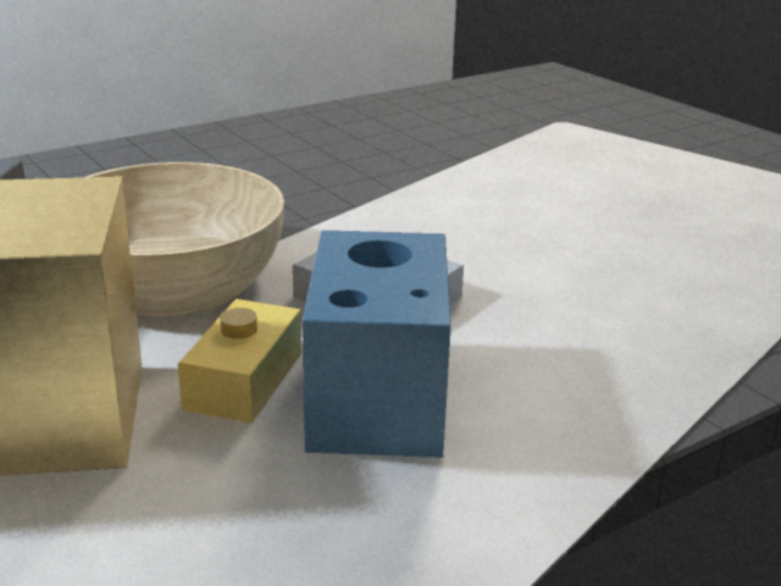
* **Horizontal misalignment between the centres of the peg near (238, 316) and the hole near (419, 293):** 3.5 inches
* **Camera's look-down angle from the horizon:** 27°
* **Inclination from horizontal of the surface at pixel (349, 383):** 90°
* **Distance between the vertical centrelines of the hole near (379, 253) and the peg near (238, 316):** 2.5 inches
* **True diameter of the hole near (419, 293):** 0.3 inches
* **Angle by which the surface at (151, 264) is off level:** 87°
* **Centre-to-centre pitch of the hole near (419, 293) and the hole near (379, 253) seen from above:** 1.6 inches
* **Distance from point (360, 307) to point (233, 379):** 2.7 inches
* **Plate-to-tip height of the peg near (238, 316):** 0.3 inches
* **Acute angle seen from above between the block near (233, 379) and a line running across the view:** 74°
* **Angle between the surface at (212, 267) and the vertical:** 9°
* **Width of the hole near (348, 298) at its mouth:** 0.6 inches
